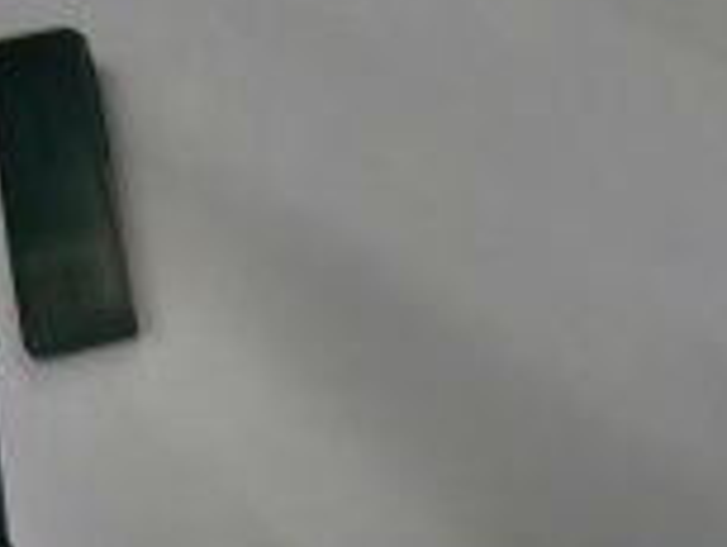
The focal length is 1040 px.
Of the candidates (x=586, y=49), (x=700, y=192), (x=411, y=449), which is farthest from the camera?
(x=586, y=49)

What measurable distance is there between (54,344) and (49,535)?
28mm

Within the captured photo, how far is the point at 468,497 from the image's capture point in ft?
0.438

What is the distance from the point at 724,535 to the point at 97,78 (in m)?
0.127

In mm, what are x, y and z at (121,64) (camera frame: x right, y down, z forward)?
(-43, -37, 186)

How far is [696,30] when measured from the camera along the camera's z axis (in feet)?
0.619

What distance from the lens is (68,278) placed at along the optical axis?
0.487 ft

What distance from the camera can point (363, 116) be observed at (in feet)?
0.582

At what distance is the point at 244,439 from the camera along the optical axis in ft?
0.456

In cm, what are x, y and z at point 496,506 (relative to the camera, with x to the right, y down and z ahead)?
(1.7, 3.0, 13.2)

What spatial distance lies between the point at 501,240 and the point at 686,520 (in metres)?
0.051

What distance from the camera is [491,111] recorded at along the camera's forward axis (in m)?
0.177

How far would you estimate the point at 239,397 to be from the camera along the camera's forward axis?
14.3 centimetres

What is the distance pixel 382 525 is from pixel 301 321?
0.112 ft

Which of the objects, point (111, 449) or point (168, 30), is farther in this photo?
point (168, 30)

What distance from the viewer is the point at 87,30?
19.3cm

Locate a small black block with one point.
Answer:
(59, 187)

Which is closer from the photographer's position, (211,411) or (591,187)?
(211,411)
